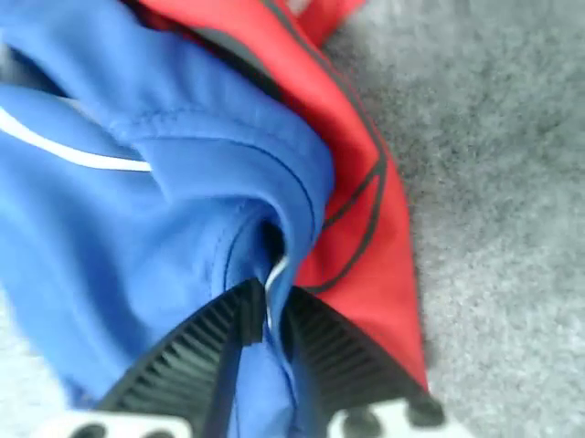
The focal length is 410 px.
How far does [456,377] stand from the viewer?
0.531ft

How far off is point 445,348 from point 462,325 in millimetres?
12

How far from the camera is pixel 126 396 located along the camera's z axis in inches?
3.23

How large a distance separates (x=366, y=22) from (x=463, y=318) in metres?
0.115

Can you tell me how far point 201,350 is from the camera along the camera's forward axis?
0.314 ft

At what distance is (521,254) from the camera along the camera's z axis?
0.484 ft

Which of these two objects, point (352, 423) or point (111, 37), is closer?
point (352, 423)

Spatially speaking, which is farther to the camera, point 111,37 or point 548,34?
point 548,34

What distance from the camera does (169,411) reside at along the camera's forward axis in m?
0.079

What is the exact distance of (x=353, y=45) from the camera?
0.489 ft

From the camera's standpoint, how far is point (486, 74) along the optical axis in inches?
5.50

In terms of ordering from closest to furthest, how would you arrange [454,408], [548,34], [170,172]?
[170,172], [548,34], [454,408]

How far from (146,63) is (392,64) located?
0.084 meters

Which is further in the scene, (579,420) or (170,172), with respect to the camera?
(579,420)

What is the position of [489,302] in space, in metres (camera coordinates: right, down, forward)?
(0.074, 0.031, 0.154)

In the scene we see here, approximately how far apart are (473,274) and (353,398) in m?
0.092

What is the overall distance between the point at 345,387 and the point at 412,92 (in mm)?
106

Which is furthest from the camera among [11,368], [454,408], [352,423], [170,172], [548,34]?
[11,368]

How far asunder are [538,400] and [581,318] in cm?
3.5

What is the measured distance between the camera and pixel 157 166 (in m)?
0.107

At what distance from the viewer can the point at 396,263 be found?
13.8 centimetres

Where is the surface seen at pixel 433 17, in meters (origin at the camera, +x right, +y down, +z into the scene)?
(0.048, -0.069, 0.140)

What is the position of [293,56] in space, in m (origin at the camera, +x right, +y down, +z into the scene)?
(0.001, -0.045, 0.113)
